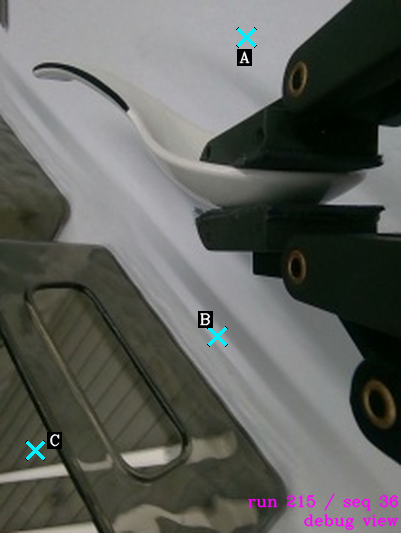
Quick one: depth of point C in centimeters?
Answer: Point C sits about 25.7 centimetres away.
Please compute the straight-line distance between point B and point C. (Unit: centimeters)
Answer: I'd say 15.3 centimetres.
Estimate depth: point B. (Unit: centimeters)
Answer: 18.3 centimetres, roughly.
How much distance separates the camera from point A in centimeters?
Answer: It's about 17.1 centimetres away.
